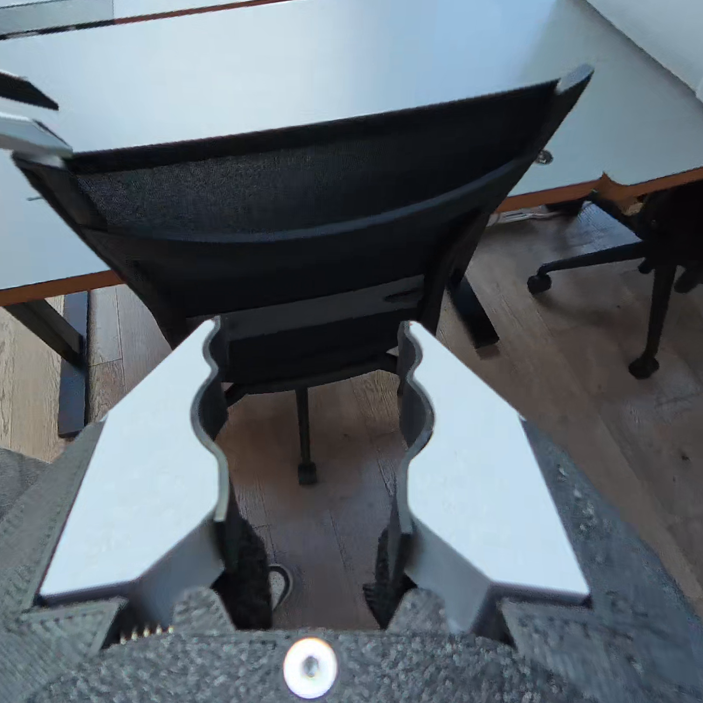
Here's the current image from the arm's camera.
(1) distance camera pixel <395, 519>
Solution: 7.8 cm.
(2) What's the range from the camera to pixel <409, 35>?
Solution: 84.0 cm.
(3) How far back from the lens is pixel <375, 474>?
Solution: 119.3 cm.
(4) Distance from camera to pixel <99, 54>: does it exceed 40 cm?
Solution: Yes.
